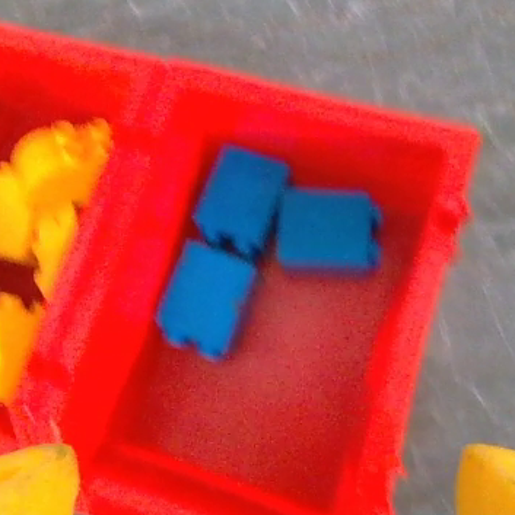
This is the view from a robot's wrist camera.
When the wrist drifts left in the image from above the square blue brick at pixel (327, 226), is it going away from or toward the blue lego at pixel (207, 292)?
toward
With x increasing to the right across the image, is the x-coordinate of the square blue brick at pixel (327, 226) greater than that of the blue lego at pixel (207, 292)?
yes
